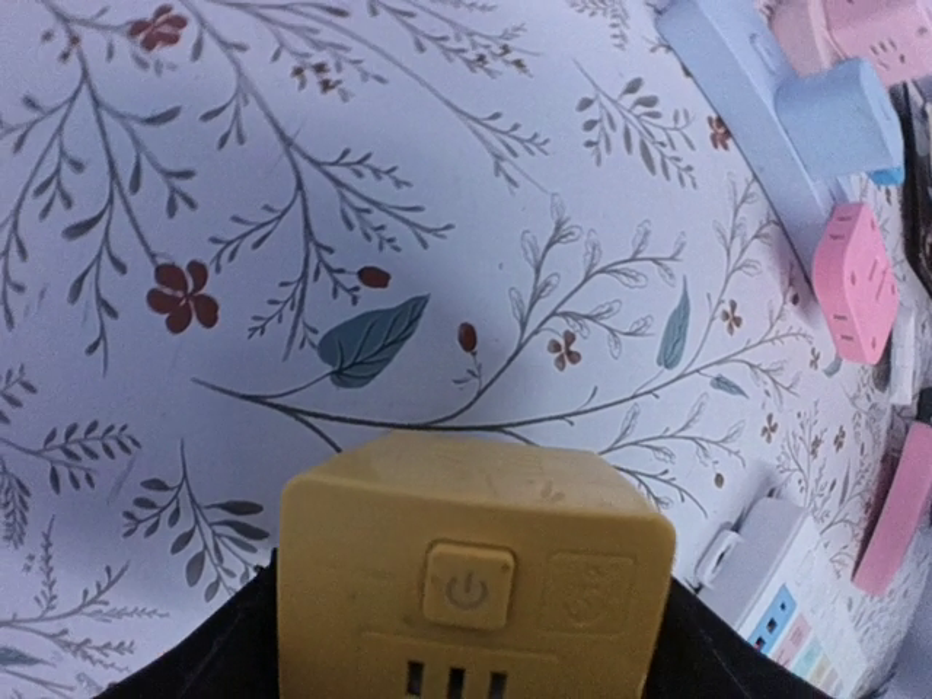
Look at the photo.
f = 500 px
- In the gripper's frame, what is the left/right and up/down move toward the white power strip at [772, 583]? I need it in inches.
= 5.1 right / 2.9 down
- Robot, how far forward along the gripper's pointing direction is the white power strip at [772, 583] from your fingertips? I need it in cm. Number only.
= 4.3
